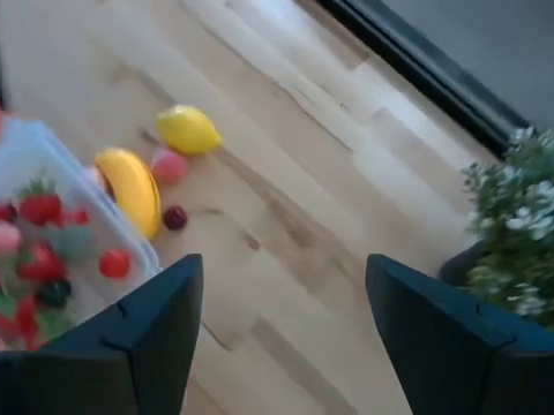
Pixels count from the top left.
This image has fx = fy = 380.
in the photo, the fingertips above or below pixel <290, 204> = below
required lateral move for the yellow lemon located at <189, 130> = left
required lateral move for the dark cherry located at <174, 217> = left
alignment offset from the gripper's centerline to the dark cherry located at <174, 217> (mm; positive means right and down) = [-85, 69]
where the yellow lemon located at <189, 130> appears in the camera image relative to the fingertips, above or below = above
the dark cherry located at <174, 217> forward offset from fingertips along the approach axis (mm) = 210
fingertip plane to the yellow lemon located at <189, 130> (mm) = 248
